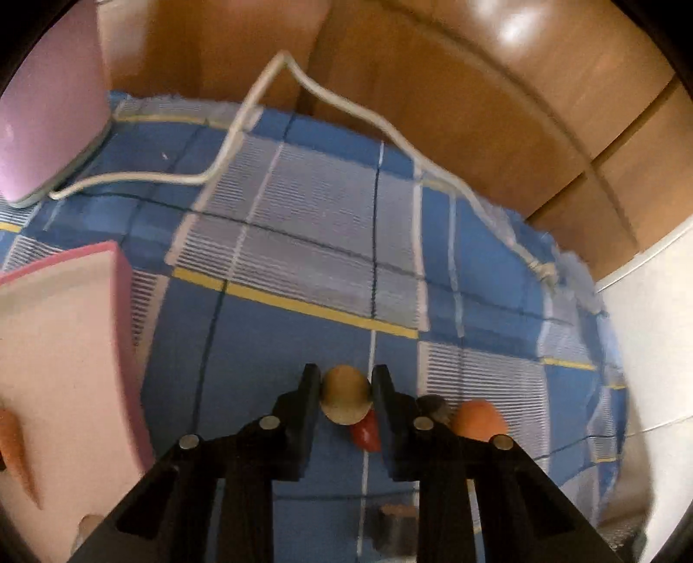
| measured depth of pixel 542,448 | 19 cm. |
| direct distance pixel 501,229–pixel 468,394 | 23 cm. |
| sensor-to-pixel 202,101 distance | 20 cm. |
| distance camera to pixel 280,126 | 22 cm. |
| pixel 519,241/pixel 335,364 closer to camera | Pixel 335,364. |
| distant one of pixel 501,229, pixel 468,394 | Pixel 501,229. |
| distance from pixel 280,126 to pixel 519,241 | 33 cm. |
